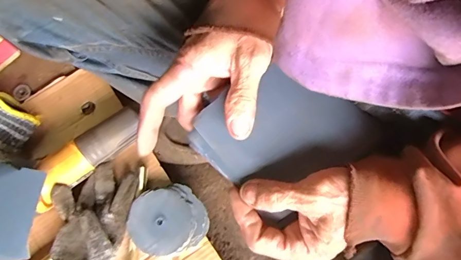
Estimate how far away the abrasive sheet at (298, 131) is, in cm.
32.0
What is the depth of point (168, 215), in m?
0.545
